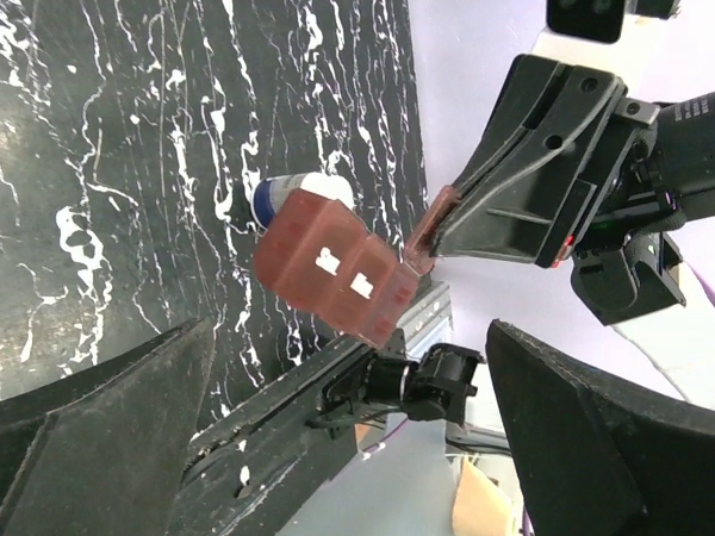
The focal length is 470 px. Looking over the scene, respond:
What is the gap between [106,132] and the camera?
0.32m

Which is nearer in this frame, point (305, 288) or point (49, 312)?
point (305, 288)

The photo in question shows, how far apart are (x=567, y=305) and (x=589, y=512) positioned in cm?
73.2

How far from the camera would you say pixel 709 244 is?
0.63 metres

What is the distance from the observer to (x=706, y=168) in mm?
271

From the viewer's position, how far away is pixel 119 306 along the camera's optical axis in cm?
33.1

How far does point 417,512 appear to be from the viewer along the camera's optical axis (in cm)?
77.2

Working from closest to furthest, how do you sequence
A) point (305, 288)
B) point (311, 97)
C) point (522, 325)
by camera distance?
point (305, 288) → point (311, 97) → point (522, 325)

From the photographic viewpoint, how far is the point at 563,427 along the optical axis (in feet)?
0.32

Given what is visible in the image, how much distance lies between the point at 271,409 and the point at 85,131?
0.981 feet

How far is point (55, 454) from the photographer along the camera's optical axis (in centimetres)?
7.2

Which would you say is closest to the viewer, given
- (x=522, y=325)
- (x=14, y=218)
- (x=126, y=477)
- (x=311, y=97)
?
(x=126, y=477)

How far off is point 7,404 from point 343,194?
34.7cm

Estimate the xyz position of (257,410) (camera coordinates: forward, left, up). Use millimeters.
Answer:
(454, 97, -139)

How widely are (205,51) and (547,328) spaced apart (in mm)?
658

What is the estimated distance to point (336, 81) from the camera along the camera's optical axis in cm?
55.4

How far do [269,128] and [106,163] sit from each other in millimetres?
175

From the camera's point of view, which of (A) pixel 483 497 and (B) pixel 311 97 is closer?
(B) pixel 311 97

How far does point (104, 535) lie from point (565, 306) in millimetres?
773

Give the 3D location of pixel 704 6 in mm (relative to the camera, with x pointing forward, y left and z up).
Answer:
(570, -423, 319)

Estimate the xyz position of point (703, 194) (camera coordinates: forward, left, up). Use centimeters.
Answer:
(28.8, -21.5, 4.6)

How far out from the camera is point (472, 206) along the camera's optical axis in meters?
0.21

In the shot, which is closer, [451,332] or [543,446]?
[543,446]
